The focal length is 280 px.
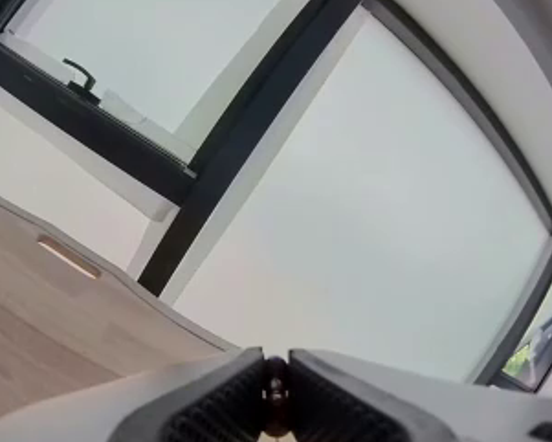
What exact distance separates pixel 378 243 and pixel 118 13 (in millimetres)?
1135

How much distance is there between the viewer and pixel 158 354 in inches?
12.49

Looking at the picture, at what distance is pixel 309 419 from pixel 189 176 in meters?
0.696

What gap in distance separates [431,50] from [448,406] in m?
1.125

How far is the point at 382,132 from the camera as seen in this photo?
88.2 cm

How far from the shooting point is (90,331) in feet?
0.900

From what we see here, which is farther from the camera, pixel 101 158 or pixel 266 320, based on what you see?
pixel 266 320

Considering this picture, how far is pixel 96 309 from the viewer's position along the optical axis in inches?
12.42

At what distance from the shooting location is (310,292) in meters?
0.923

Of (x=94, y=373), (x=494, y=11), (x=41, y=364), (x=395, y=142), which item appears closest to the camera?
(x=41, y=364)

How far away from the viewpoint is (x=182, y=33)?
2.299ft

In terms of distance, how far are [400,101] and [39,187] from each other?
121.0 cm

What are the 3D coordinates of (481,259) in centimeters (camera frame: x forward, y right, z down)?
(107.4, 91.8, 17.7)

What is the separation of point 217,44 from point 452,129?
0.898m

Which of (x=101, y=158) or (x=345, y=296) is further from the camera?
(x=345, y=296)

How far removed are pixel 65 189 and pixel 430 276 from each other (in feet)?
4.325

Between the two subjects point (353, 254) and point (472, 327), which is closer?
point (353, 254)

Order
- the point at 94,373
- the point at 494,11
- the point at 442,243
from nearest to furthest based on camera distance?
the point at 94,373 < the point at 494,11 < the point at 442,243

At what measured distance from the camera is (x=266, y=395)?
3.66 inches

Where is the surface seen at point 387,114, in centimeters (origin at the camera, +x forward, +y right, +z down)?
(87.5, 38.4, -36.3)

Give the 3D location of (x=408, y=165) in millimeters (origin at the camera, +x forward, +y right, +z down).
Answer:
(921, 470, -194)

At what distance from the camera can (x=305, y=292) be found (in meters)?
0.918

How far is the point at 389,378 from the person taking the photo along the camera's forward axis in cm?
6.7
